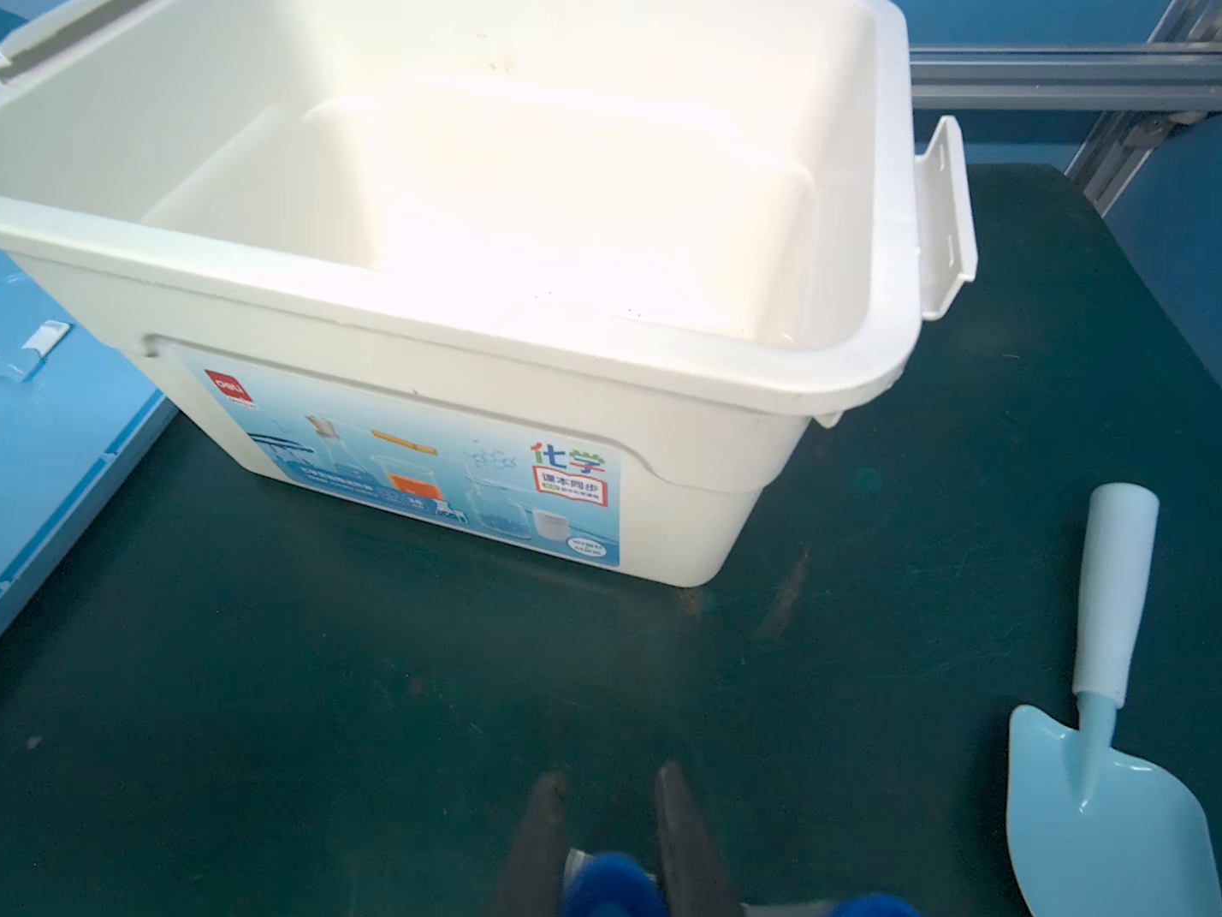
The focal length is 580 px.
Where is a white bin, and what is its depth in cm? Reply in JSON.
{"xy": [504, 259], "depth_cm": 39.4}
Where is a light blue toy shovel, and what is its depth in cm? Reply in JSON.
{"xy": [1109, 829], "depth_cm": 22.8}
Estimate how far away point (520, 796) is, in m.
0.241
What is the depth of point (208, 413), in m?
0.257
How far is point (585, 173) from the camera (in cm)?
33.9
